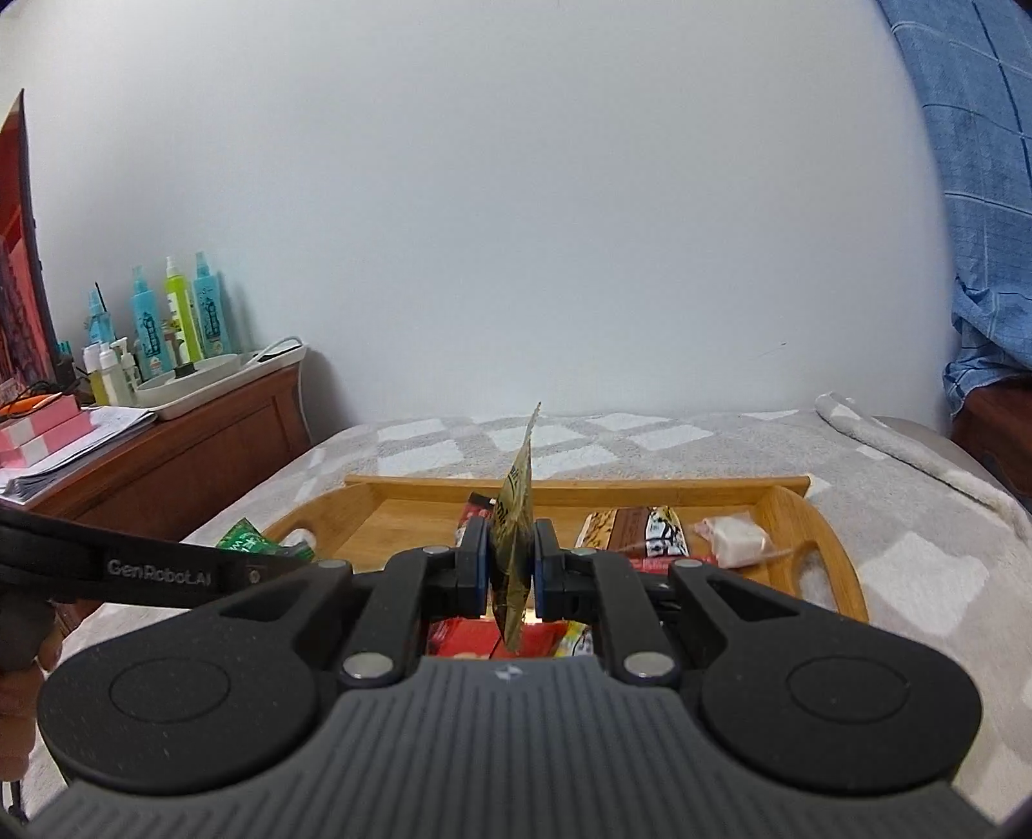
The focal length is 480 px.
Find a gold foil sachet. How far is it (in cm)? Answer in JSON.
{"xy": [516, 543], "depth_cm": 11.1}
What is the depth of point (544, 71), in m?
0.50
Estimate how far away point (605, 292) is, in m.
0.58
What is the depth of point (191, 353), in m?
0.64
